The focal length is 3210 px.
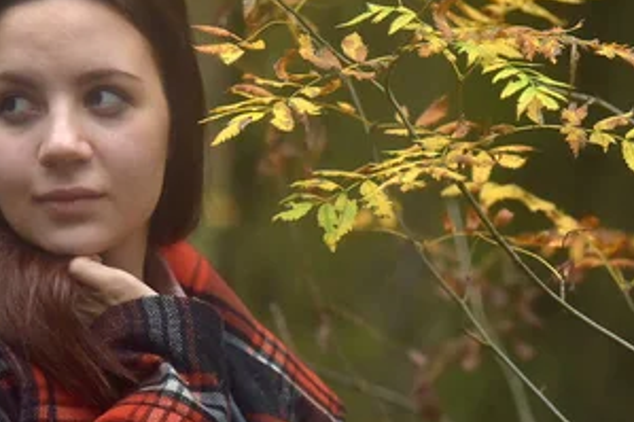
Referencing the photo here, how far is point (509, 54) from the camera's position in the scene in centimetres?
431

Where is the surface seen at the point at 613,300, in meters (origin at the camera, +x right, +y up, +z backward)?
(0.71, -0.21, -7.75)

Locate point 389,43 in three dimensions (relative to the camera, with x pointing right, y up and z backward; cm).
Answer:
(15, 34, -657)

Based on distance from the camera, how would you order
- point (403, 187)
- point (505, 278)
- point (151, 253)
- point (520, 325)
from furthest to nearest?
point (520, 325), point (505, 278), point (151, 253), point (403, 187)

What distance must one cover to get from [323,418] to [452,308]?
2456mm

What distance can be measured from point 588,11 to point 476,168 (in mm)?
3181

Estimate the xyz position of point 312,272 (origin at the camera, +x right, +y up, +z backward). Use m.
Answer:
(-0.01, -0.14, -7.27)

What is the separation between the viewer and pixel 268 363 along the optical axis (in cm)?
473

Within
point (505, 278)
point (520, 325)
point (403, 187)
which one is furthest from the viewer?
point (520, 325)

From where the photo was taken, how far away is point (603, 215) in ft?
25.2

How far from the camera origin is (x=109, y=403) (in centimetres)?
401

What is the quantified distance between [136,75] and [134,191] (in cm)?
16

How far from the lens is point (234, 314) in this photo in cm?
480

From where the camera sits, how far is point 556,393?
770 cm

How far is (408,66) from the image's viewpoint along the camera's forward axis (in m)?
6.89

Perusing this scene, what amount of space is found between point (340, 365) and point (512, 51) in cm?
330

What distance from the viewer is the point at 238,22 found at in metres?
6.41

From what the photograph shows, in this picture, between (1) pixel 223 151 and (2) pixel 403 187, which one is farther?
(1) pixel 223 151

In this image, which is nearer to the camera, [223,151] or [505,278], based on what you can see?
[505,278]

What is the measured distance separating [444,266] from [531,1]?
122 centimetres

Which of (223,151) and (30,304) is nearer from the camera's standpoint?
(30,304)

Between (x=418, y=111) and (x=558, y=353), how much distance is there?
1.10 meters

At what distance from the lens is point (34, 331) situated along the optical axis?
3978mm
